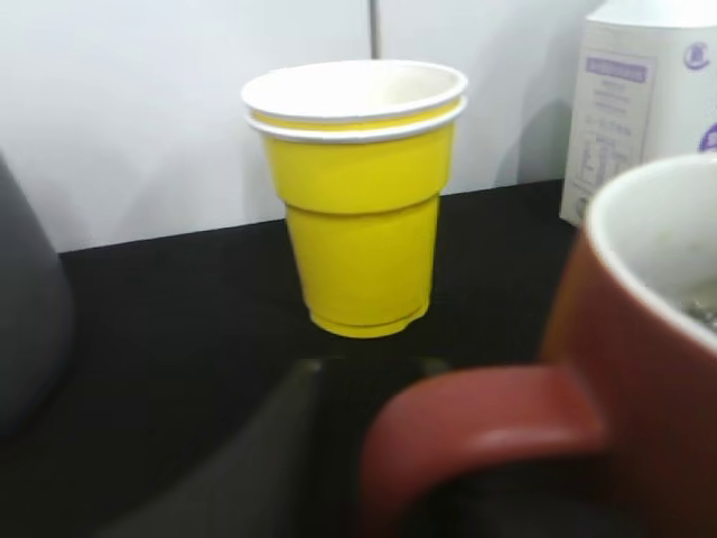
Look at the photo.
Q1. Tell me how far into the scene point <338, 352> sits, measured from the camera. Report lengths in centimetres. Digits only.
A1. 18.1

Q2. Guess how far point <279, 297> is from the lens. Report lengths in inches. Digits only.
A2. 8.3

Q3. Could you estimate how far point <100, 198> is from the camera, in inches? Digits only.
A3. 10.1

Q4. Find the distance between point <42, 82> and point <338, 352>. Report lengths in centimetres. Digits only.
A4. 16.9

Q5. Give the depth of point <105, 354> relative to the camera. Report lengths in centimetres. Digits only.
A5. 18.5

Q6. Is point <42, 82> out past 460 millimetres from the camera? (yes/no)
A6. no

